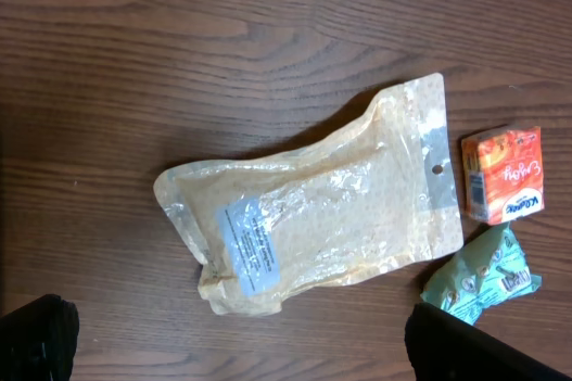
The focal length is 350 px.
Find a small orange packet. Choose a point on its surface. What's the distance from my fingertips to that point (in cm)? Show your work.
Where the fingertips would meet: pixel (234, 316), depth ≈ 9.5 cm
Small orange packet: pixel (503, 156), depth ≈ 28.1 cm
Forward = object depth - fingertip depth = 28.1 - 9.5 = 18.6 cm
Right of the fingertips ≈ 21.4 cm
Down from the fingertips ≈ -6.2 cm
Straight-line distance = √(forward² + right² + down²) = √(18.6² + 21.4² + (-6.2)²) = 29.0 cm
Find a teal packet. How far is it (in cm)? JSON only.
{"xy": [486, 277], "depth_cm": 29.8}
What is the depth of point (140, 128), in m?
0.269
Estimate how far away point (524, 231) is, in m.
0.333
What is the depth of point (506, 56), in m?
0.291
